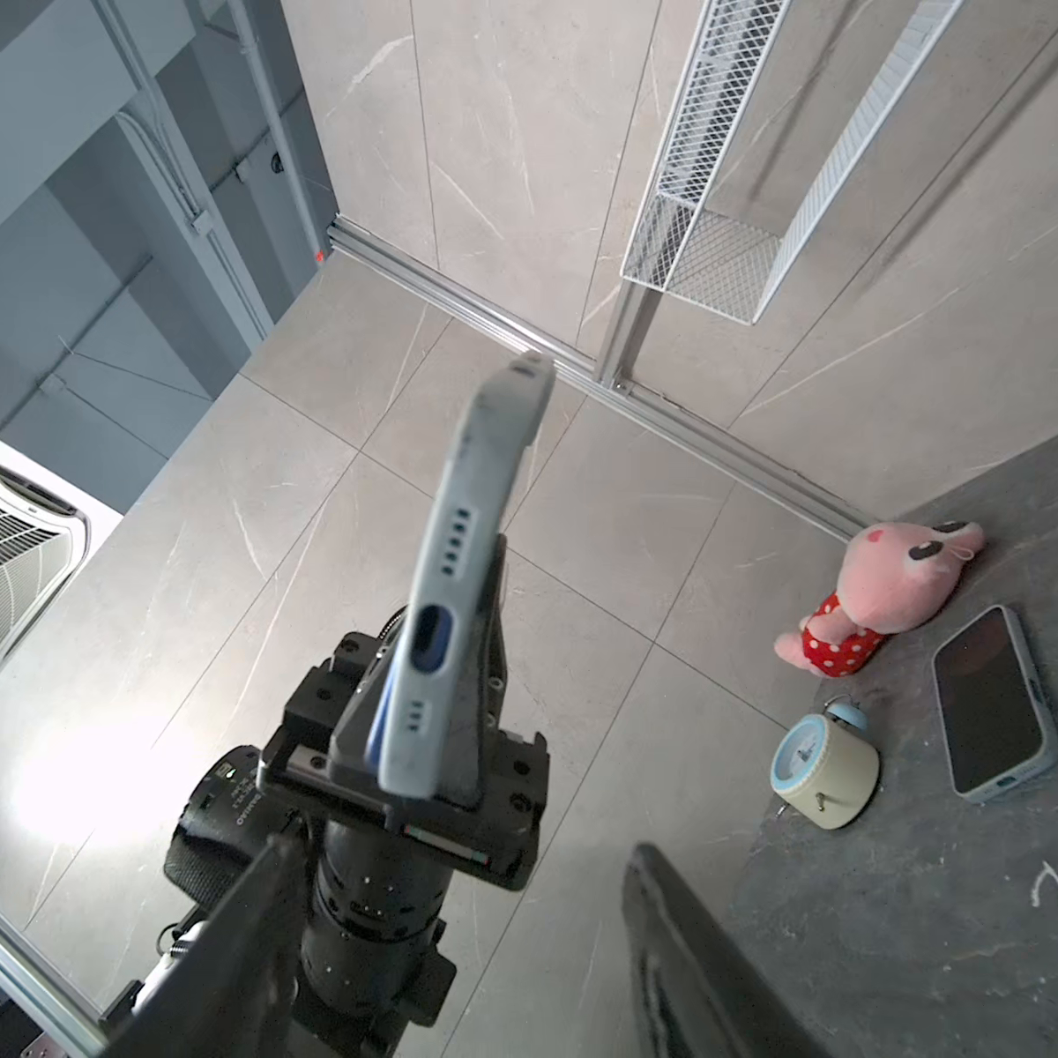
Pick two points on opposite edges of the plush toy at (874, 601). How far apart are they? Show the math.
True size ~ 17.6 cm
Opposite edges: (821, 674), (930, 527)
Size in the image = sqrt((930 - 821)**2 + (674 - 527)**2) = 183 px
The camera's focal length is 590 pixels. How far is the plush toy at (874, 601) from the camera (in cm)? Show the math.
Distance from the camera = focal length * true size / size in the image = 590 * 17.6 / 183 = 56.7 cm
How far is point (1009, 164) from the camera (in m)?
0.434
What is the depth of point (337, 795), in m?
0.207
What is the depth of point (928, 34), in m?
0.315
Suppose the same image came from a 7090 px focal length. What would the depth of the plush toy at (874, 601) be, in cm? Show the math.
Distance from the camera = focal length * true size / size in the image = 7090 * 17.6 / 183 = 681.9 cm
